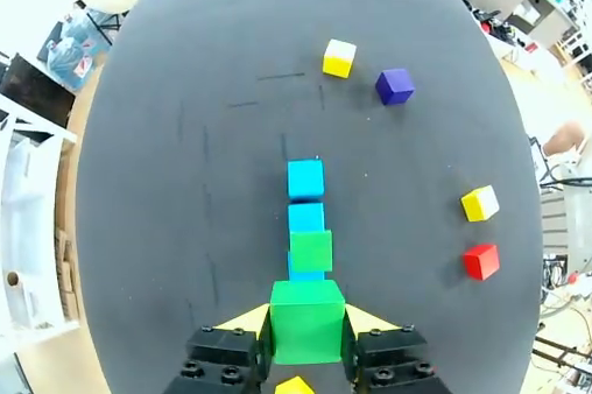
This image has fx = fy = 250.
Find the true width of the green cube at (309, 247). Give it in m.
0.030 m.
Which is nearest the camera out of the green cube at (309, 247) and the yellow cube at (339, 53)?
The green cube.
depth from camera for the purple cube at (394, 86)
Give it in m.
0.221 m.
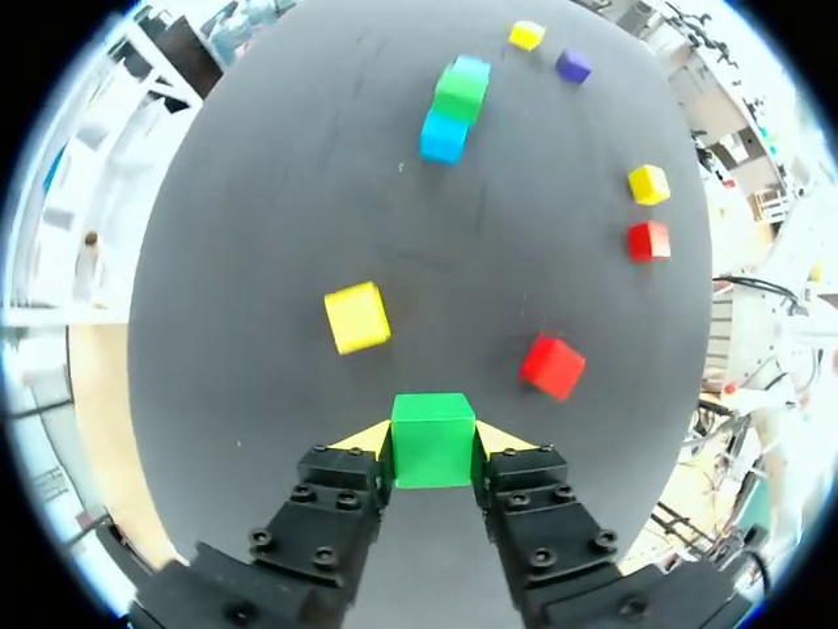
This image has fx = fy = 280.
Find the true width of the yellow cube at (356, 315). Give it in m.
0.034 m.
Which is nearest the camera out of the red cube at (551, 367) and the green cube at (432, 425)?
The green cube.
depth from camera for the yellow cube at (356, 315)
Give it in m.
0.155 m.
